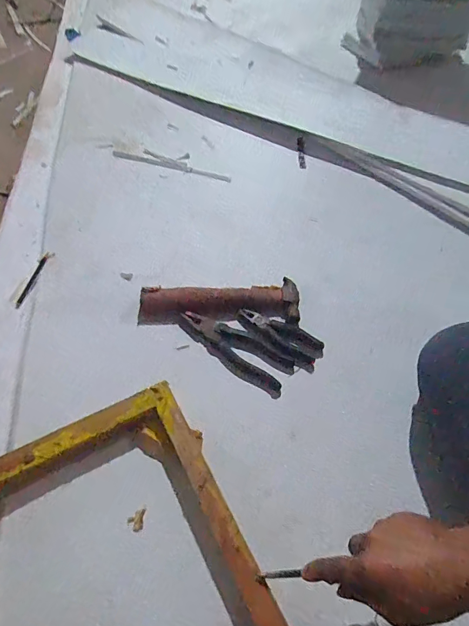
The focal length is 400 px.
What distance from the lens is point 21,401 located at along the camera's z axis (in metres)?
0.580

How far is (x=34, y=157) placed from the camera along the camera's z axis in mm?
864

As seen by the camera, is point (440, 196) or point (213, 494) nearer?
point (213, 494)

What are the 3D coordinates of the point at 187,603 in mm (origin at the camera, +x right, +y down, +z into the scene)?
(-60, 375, 520)

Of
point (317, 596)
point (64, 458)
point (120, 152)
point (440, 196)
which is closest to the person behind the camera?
point (317, 596)

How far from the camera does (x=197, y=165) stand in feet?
2.846

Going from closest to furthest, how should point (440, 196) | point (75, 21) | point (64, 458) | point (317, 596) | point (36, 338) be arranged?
point (317, 596), point (64, 458), point (36, 338), point (440, 196), point (75, 21)

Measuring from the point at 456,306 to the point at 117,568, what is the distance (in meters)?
0.762

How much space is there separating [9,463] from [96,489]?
0.379 feet

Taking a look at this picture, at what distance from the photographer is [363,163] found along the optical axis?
85.9cm

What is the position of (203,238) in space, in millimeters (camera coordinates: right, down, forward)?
(-62, -153, 823)

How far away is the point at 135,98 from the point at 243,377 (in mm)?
753

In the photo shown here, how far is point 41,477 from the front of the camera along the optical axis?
1.687ft

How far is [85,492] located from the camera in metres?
0.535

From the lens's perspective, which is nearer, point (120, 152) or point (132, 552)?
point (132, 552)

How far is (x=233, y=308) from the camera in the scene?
651mm

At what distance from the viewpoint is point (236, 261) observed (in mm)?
866

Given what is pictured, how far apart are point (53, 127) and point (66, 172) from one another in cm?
13.3

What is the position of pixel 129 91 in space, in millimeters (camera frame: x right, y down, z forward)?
(-253, -535, 975)

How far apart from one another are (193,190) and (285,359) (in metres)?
0.409

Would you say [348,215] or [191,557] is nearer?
[191,557]

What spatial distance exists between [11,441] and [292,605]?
0.409 m

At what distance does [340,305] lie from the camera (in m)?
0.930
